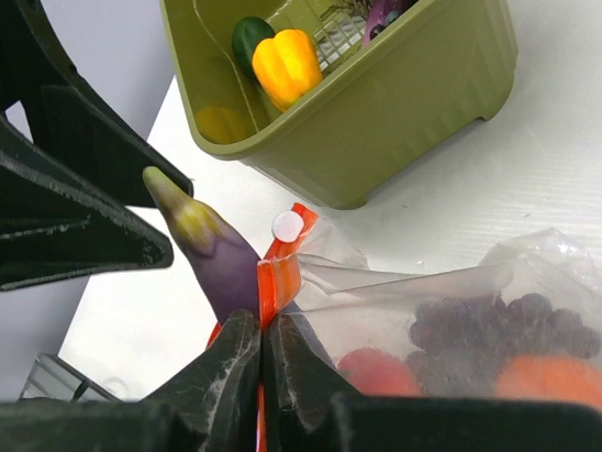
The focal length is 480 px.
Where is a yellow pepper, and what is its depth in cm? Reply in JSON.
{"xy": [285, 61], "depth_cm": 50.4}
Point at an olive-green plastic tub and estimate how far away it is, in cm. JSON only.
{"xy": [408, 88], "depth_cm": 35.4}
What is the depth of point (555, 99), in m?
0.396
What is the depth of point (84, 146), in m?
0.226
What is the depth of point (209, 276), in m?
0.207
